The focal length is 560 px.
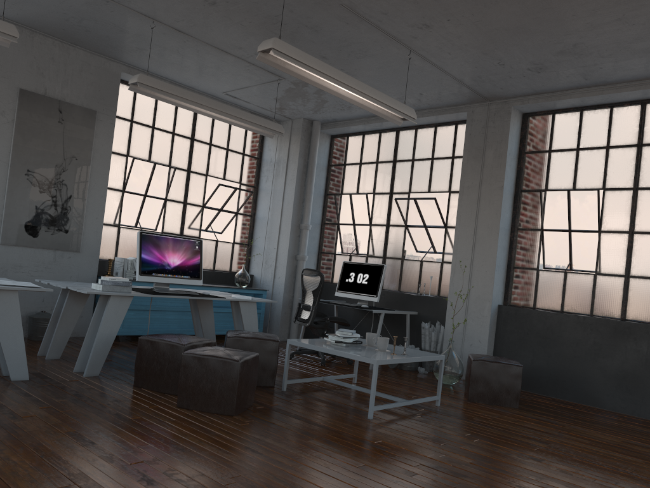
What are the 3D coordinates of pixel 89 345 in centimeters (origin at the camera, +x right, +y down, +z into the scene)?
(-199, 73, 476)

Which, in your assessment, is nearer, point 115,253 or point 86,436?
point 86,436

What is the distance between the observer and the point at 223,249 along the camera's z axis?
330 inches

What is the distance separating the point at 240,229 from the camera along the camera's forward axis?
8.59 metres

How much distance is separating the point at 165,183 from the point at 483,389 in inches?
189

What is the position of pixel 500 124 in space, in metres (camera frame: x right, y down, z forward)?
(2.02, -1.55, 6.49)

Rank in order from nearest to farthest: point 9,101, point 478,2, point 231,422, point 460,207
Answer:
point 231,422
point 478,2
point 9,101
point 460,207

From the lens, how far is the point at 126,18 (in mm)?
5396

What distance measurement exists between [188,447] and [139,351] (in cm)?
148

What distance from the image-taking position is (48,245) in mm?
6204

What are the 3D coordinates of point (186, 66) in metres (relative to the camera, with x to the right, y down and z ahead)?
(-1.62, -2.25, 6.55)

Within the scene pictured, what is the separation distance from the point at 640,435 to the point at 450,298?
2.55 metres

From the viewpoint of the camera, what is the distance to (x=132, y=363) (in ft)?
17.4

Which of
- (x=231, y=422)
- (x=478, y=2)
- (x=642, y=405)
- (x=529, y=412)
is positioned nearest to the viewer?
(x=231, y=422)

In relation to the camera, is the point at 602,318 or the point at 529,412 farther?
the point at 602,318

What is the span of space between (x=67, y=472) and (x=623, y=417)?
4.90 m

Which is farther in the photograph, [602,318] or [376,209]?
[376,209]

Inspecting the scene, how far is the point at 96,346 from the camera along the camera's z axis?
4.62 meters

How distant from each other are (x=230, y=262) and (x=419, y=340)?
3.10 m

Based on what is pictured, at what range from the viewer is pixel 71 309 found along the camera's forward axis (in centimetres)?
523

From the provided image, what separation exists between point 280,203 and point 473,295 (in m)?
3.28

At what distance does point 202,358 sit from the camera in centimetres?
391

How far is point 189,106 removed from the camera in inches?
227
